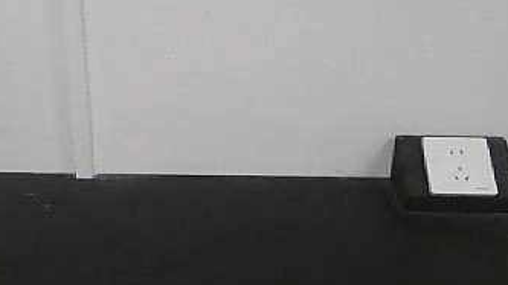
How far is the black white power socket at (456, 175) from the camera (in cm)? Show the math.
Edge pixels: (456, 136), (456, 214)
True size ≈ 10.8 cm
Size in pixels = 214 − 136 = 78 px
Focal length ≈ 750 px
Distance from the camera = focal length × true size / size in pixels = 750 × 10.8 / 78 = 103.8 cm
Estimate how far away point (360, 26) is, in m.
0.971
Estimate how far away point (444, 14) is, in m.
0.967
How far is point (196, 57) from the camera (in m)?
1.005
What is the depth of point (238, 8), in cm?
96.8
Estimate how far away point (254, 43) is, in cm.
99.0
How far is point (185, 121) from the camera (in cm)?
104.3
